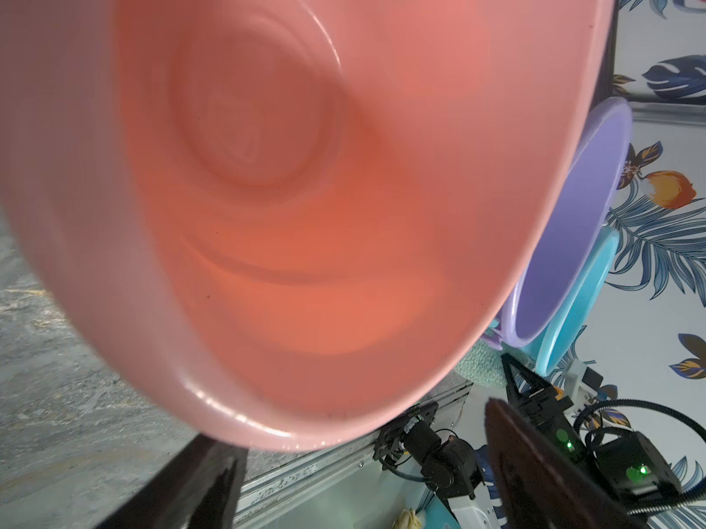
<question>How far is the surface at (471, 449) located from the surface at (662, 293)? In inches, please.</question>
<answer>Looks like 35.9 inches.</answer>
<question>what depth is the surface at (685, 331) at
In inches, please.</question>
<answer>Roughly 24.8 inches.</answer>
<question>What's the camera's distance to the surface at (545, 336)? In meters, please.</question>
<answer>Approximately 0.356 meters.</answer>
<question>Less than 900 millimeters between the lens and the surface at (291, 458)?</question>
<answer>Yes</answer>
